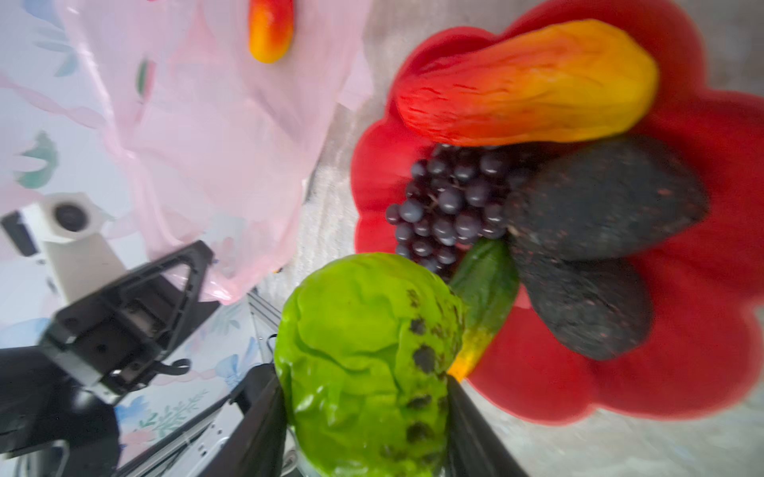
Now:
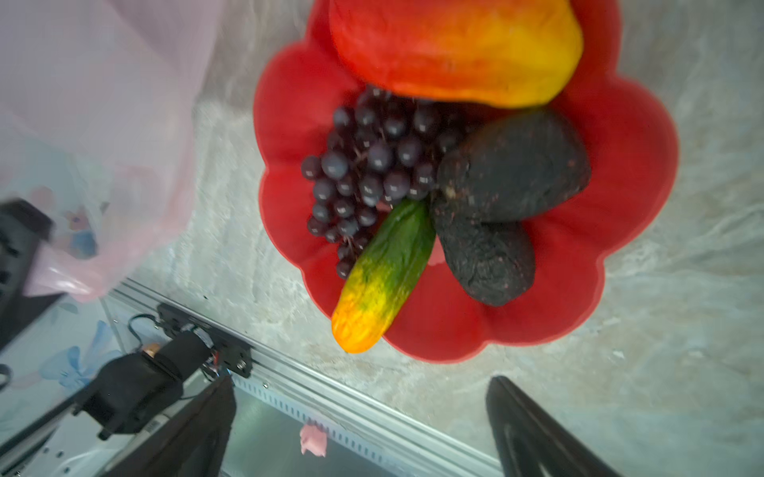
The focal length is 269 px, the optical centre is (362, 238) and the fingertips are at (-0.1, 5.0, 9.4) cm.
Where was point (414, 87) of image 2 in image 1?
[470, 140]
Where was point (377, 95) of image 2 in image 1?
[447, 148]
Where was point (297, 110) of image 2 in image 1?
[383, 168]
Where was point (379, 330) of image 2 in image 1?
[459, 370]
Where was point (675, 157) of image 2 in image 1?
out of view
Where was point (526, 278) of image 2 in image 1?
[633, 327]
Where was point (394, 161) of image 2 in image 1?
[464, 204]
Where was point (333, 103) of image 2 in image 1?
[411, 159]
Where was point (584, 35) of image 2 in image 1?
[657, 60]
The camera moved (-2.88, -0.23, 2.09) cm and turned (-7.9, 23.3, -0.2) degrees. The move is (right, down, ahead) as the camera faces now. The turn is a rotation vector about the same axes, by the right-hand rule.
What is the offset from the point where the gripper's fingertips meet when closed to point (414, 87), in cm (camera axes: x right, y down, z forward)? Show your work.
Match in image 1: (470, 140)
Lens distortion: small
With the camera's turn undone = (470, 140) rotated by (7.9, -23.3, 0.2) degrees = (358, 105)
Shift in x = 358 - 414 = -56 px
Pixels from centre = 358 - 362 = -4 px
Depth = (focal length * move right - pixels from centre * move ahead) / shift = (269 * (-2.88) - (-4) * 2.09) / (-56) = (-774.72 - (-8.36)) / (-56) = -766.36 / (-56) = 13.7 cm
Right of the camera ~ 2.7 cm
Down from the camera ~ -7.3 cm
Offset = (right, down, depth) - fingertips = (2.7, -7.3, 13.7) - (-0.1, 5.0, 9.4) = (2.8, -12.3, 4.3) cm
If I closed now, would that point be between the fingertips? no
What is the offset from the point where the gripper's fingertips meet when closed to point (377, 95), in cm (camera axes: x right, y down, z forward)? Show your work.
Match in image 1: (447, 148)
Lens distortion: small
With the camera's turn undone = (447, 148) rotated by (7.9, -23.3, 0.2) degrees = (337, 109)
Shift in x = 337 - 377 = -40 px
Pixels from centre = 337 - 362 = -25 px
Depth = (focal length * move right - pixels from centre * move ahead) / shift = (269 * (-2.88) - (-25) * 2.09) / (-40) = (-774.72 - (-52.25)) / (-40) = -722.47 / (-40) = 18.1 cm
Right of the camera ~ 1.1 cm
Down from the camera ~ -9.1 cm
Offset = (right, down, depth) - fingertips = (1.1, -9.1, 18.1) - (-0.1, 5.0, 9.4) = (1.2, -14.1, 8.7) cm
If I closed now, would that point be between the fingertips? no
